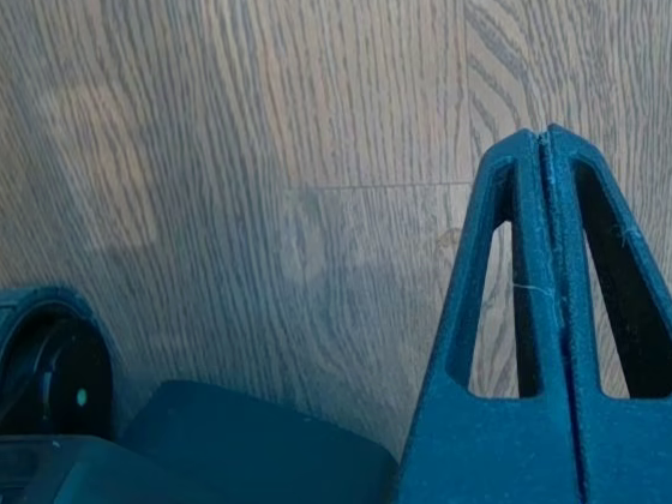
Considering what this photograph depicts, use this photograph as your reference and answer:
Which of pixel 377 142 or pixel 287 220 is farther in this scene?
pixel 287 220

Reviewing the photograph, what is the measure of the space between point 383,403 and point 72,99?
303mm

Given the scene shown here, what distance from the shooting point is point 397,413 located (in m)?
0.600

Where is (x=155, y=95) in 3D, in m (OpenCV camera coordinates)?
(-0.108, -0.097, 0.496)

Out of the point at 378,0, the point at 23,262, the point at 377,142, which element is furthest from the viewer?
the point at 23,262

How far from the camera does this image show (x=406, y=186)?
0.496 m

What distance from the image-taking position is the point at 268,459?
0.526 m

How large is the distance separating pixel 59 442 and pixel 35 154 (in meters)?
0.204

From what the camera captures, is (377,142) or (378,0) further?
(377,142)

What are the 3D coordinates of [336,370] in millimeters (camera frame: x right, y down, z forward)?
(4, 87, 588)

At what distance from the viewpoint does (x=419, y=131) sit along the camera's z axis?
18.65 inches

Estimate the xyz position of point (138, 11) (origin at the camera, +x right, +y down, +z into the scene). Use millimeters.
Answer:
(-113, -141, 468)

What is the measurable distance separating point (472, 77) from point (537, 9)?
5.6 centimetres

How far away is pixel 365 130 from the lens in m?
0.481

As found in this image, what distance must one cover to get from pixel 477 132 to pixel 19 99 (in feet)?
0.931

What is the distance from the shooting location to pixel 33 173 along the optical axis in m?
0.542

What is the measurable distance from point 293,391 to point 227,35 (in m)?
0.274

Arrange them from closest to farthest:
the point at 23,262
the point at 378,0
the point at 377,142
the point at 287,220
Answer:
the point at 378,0 → the point at 377,142 → the point at 287,220 → the point at 23,262

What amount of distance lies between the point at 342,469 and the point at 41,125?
298 millimetres

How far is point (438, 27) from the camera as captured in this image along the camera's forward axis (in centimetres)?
43.7

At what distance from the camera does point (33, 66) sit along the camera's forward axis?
0.499m

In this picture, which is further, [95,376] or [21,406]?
[95,376]

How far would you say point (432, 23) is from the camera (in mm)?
436
